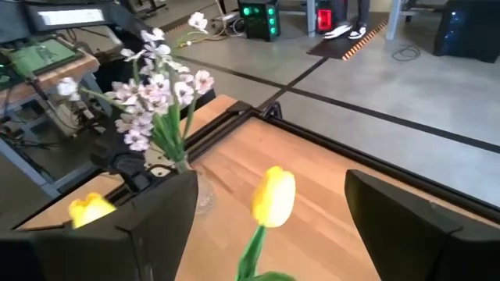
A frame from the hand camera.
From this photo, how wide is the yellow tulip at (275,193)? Probably around 31 mm.
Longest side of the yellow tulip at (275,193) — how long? 45 mm, roughly.
